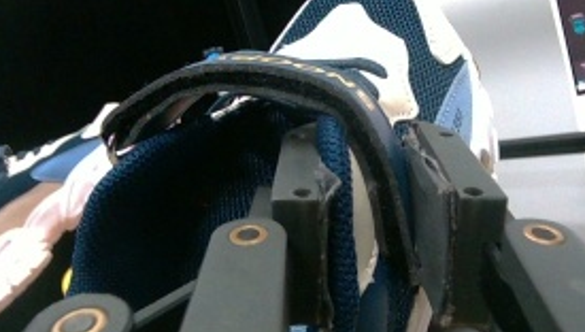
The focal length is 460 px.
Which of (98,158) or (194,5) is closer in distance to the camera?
(98,158)

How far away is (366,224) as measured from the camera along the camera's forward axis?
94 millimetres

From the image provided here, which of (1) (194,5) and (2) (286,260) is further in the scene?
(1) (194,5)

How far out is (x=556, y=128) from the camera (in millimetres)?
1471

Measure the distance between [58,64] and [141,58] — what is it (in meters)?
0.228

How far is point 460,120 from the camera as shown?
0.150 meters

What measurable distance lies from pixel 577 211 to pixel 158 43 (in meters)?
1.472

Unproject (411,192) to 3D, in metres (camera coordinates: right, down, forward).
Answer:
(0.025, 0.006, 0.097)

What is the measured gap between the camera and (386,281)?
0.096m

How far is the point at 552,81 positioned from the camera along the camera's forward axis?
1432 mm

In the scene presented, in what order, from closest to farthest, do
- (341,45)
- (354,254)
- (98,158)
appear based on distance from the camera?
(354,254), (341,45), (98,158)

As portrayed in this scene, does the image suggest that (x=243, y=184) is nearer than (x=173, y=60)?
Yes

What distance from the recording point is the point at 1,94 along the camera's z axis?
112.4cm

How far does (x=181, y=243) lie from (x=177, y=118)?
1.57 inches

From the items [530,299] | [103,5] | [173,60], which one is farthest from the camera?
[173,60]

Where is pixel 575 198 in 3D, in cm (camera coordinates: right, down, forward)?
(95.6, 11.3, 149.6)

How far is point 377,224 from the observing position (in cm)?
9.6

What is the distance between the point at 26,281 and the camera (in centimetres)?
38.1

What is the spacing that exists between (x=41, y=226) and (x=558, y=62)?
151.1 centimetres

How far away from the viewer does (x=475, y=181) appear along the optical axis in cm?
7.9

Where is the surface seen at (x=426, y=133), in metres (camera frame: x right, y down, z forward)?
(0.031, -0.008, 0.103)

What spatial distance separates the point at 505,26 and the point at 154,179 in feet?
5.267

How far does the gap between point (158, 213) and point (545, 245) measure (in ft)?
0.315
